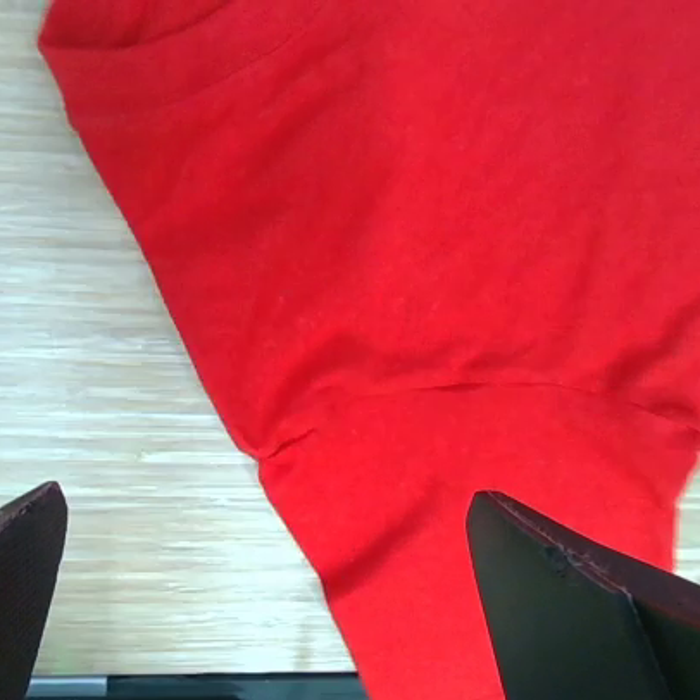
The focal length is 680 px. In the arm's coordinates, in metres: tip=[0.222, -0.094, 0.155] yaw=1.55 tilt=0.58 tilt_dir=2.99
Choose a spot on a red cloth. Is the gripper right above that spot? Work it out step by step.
Red cloth: at (511, 245)
Where the gripper would land: (246, 363)
Error right in the picture ≈ 0.108 m
Error up in the picture ≈ 0.048 m
Picture right, in the arm's axes = (cos(yaw), sin(yaw)) = (cos(1.55), sin(1.55)) = (0.021, 1.000)
Picture up, in the arm's axes = (-sin(yaw), cos(yaw)) = (-1.000, 0.021)
Move = error right * picture right + error up * picture up = 0.108 * (0.021, 1.000) + 0.048 * (-1.000, 0.021) = (-0.046, 0.109) m
New position = tip + move = (0.222, -0.094) + (-0.046, 0.109) = (0.176, 0.015) m
Length of the move = sqrt((-0.046)^2 + 0.109^2) = 0.118 m
Lined up (within 0.02 m)? 0.118 >= 0.02, so no
